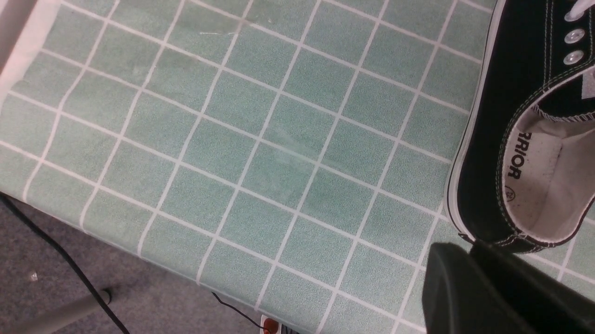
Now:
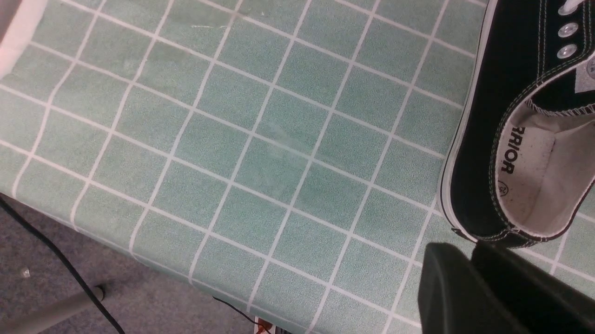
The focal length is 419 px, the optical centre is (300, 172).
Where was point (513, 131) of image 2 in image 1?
[520, 136]
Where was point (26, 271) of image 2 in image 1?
[33, 274]
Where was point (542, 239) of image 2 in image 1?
[549, 245]
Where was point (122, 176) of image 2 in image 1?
[131, 181]
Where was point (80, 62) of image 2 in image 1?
[90, 69]
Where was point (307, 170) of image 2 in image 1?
[314, 175]
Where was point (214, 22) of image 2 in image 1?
[222, 28]
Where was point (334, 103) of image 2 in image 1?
[340, 109]
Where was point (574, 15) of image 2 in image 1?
[580, 21]
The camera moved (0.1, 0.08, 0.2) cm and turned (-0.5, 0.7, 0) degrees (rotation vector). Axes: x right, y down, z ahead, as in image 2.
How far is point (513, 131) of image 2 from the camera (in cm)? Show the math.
In image 1: (520, 136)
Lens distortion: small
With the camera's turn undone = (520, 136) rotated by (0.5, -0.7, 0) degrees = (514, 133)
Shift in y = 133 - 131 = 2 px, too small to triangulate
Estimated depth ≈ 29.3 cm
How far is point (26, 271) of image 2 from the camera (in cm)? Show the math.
In image 1: (33, 274)
Lens distortion: small
With the camera's turn undone = (33, 274) rotated by (0.5, -0.7, 0) degrees = (26, 271)
Shift in x = 26 - 26 = 0 px, too small to triangulate
Estimated depth ≈ 116.0 cm
